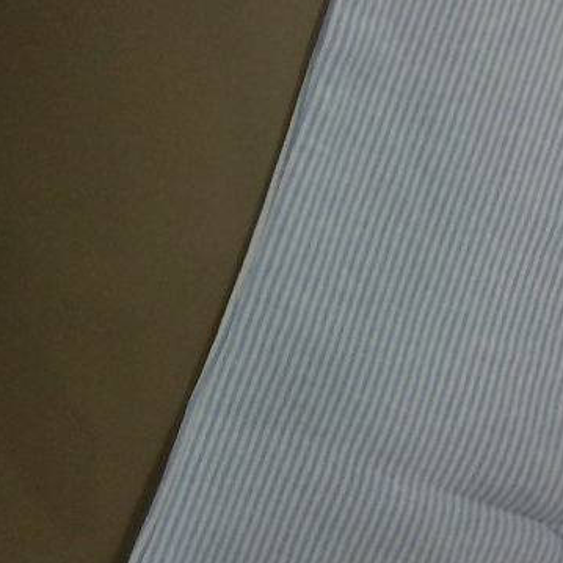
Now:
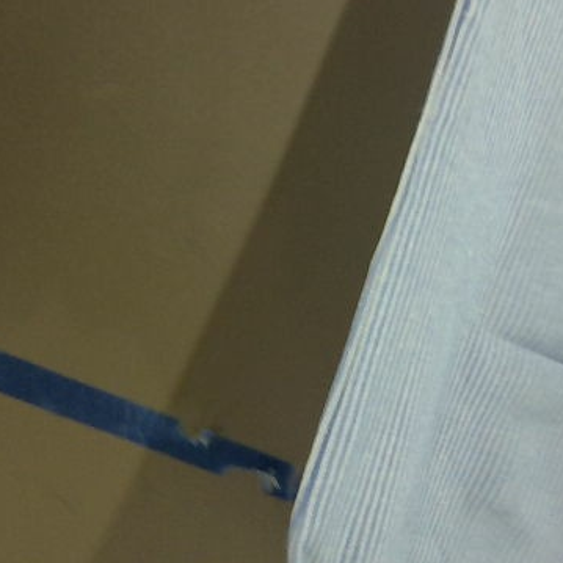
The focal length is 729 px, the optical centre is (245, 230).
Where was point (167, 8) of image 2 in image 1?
[77, 157]
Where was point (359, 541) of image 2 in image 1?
out of view
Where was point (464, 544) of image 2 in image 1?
out of view
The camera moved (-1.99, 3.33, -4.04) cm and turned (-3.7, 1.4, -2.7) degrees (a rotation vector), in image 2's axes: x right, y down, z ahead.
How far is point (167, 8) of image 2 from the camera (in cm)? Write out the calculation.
Same point in image 1: (77, 157)
Lens distortion: small
Corrected for the turn = (77, 157) rotated by (3.7, -1.4, 2.7) degrees = (61, 100)
Shift in x = 61 - 167 = -106 px
Pixels from centre = 61 - 245 = -184 px
Depth = (focal length × move right - pixels from centre × move ahead) / shift = (729 × (-1.99) - (-184) × (-4.04)) / (-106) = (-1450.71 - 743.36) / (-106) = -2194.07 / (-106) = 20.7 cm
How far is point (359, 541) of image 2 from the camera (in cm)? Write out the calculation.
Same point in image 1: out of view, so can't triangulate
Depth by eye ≈ 18.6 cm
